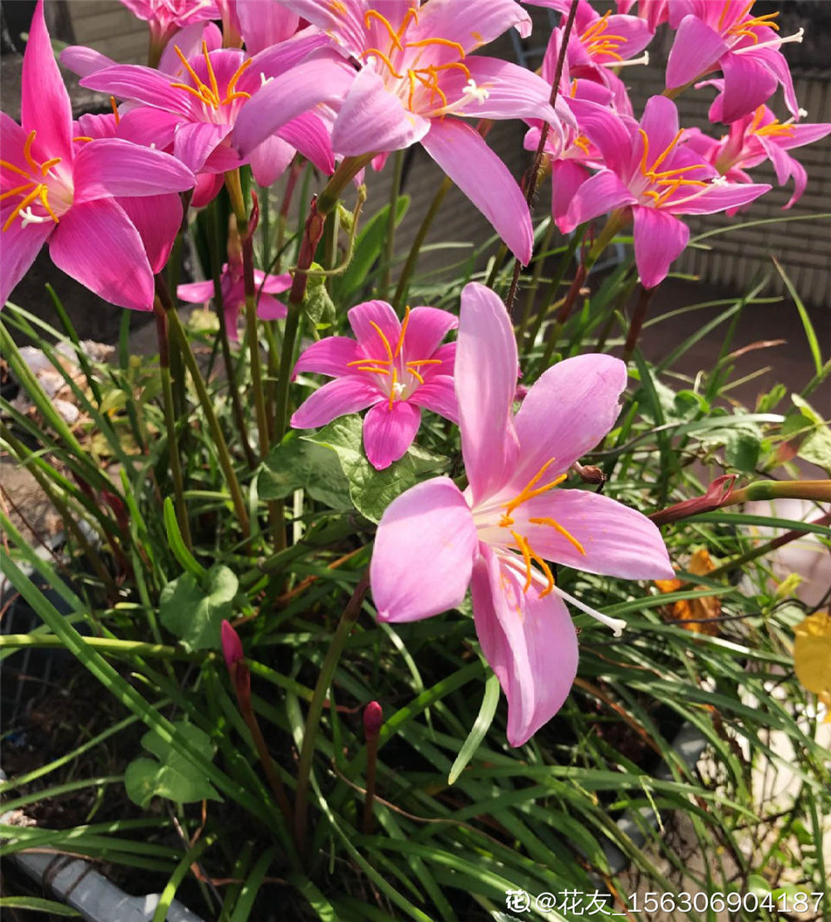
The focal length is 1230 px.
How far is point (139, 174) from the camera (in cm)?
21.0
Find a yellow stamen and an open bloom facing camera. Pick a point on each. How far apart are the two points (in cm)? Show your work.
Yellow stamen: pixel (560, 532), depth ≈ 21.6 cm
Open bloom facing camera: pixel (513, 516), depth ≈ 22.1 cm
Gap across the image ≈ 0.8 cm
Depth gap = 22.1 - 21.6 = 0.5 cm
Straight-line distance = √(gap across the image² + depth gap²) = √(0.8² + 0.5²) = 0.9 cm
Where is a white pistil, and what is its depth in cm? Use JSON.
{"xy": [594, 613], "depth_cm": 21.7}
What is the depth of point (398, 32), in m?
0.223
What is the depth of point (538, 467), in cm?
21.8
